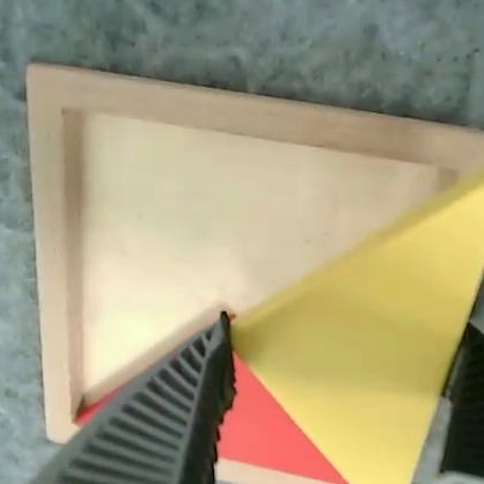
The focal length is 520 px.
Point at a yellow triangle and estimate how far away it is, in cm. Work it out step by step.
Position in the image: (352, 349)
Opposite edges: (289, 289), (455, 346)
Size in pixels = √((455 − 289)² + (346 − 289)²) = 176 px
Actual size ≈ 4.0 cm
Distance from the camera = focal length × actual size / size in pixels = 520 × 4.0 / 176 = 11.8 cm
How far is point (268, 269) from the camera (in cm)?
15.8
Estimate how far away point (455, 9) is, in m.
0.126
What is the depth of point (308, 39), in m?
0.133
